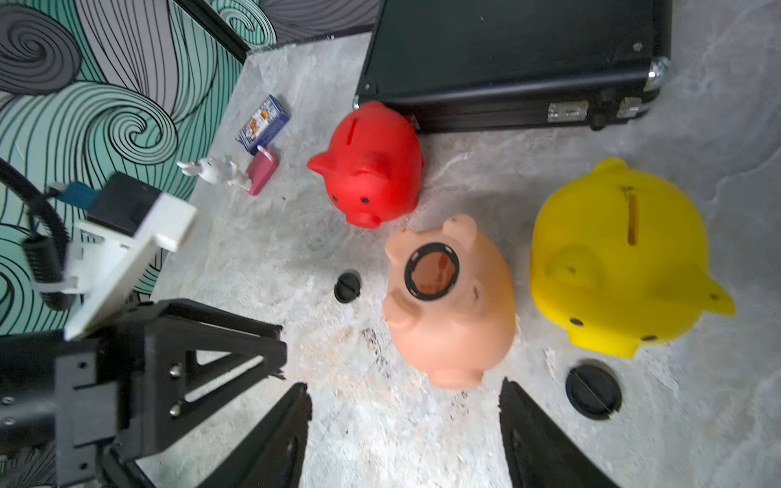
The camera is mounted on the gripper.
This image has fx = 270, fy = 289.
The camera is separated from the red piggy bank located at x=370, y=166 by 24.5 centimetres.
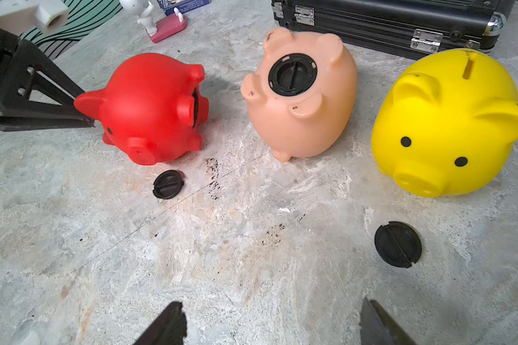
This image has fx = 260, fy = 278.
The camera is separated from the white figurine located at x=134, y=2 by 43.8 centimetres.
